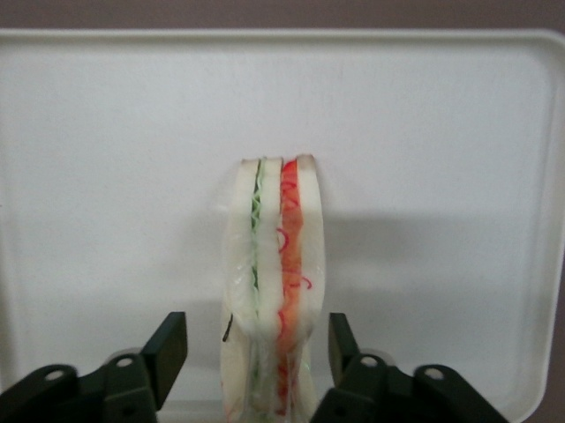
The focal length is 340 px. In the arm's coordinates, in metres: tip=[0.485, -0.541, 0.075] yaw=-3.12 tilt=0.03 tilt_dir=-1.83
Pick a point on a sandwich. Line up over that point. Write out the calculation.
Sandwich: at (274, 265)
Spot straight below the gripper: (259, 325)
Error right in the picture ≈ 0.008 m
Error up in the picture ≈ 0.028 m
Picture right, in the arm's axes = (cos(yaw), sin(yaw)) = (cos(-3.12), sin(-3.12)) = (-1.000, -0.022)
Picture up, in the arm's axes = (-sin(yaw), cos(yaw)) = (0.022, -1.000)
Move = error right × picture right + error up × picture up = 0.008 × (-1.000, -0.022) + 0.028 × (0.022, -1.000) = (-0.007, -0.028) m
Target = tip + move = (0.485, -0.541) + (-0.007, -0.028) = (0.478, -0.569) m
Length of the move = √((-0.007)² + (-0.028)²) = 0.029 m
Lined up to begin with (within 0.02 m)? 0.029 ≥ 0.02, so no
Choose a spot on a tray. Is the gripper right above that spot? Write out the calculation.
Tray: at (107, 176)
Spot straight below the gripper: (259, 325)
Error right in the picture ≈ -0.102 m
Error up in the picture ≈ 0.070 m
Picture right, in the arm's axes = (cos(yaw), sin(yaw)) = (cos(-3.12), sin(-3.12)) = (-1.000, -0.022)
Picture up, in the arm's axes = (-sin(yaw), cos(yaw)) = (0.022, -1.000)
Move = error right × picture right + error up × picture up = -0.102 × (-1.000, -0.022) + 0.070 × (0.022, -1.000) = (0.104, -0.068) m
Target = tip + move = (0.485, -0.541) + (0.104, -0.068) = (0.589, -0.609) m
Length of the move = √(0.104² + (-0.068)²) = 0.124 m
Lined up (within 0.02 m)? 0.124 ≥ 0.02, so no
